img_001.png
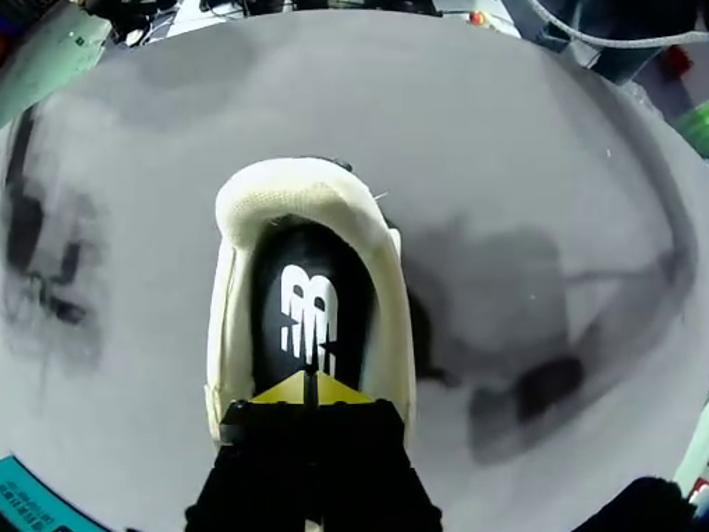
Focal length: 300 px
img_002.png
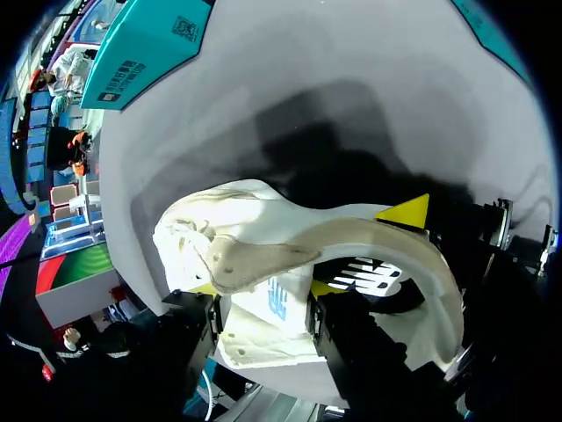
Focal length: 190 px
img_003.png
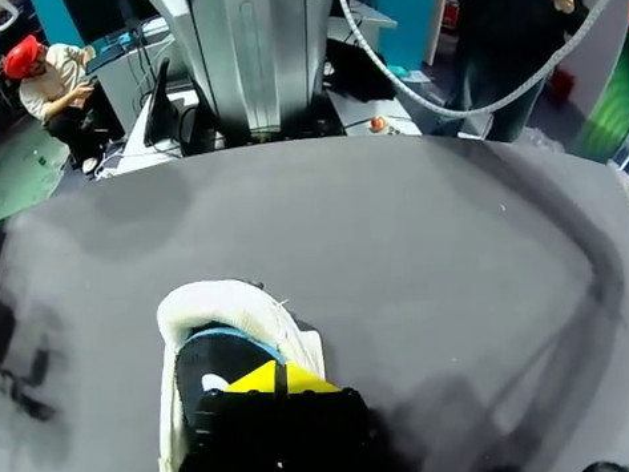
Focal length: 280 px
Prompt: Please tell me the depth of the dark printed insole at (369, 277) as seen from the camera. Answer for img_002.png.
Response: 11.0 cm

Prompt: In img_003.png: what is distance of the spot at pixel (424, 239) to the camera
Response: 24.7 cm

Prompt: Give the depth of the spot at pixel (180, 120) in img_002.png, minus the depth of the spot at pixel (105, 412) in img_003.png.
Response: 6.9 cm

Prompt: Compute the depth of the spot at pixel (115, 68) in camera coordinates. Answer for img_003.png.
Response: 68.1 cm

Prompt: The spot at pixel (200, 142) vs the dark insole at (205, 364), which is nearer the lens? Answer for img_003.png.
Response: The dark insole at (205, 364)

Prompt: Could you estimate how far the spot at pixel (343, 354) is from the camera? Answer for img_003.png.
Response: 19.2 cm

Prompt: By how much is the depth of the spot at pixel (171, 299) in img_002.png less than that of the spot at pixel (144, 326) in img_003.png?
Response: 12.1 cm

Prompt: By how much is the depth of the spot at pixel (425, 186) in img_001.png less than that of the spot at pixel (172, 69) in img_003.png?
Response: 56.2 cm

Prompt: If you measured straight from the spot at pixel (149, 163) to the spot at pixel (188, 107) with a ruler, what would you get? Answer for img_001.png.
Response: 5.6 cm

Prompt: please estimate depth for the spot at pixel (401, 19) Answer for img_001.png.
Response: 19.9 cm

